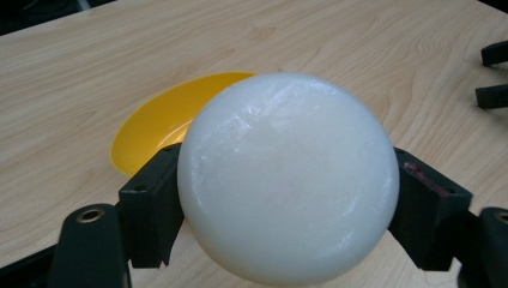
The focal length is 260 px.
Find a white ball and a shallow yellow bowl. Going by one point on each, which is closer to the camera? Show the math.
White ball: pixel (288, 171), depth ≈ 7.1 cm
Shallow yellow bowl: pixel (153, 127), depth ≈ 19.1 cm
Depths: 7.1 < 19.1
Closer to the camera: white ball
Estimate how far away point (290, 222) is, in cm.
6.7
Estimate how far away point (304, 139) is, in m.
0.073
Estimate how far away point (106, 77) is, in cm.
27.3
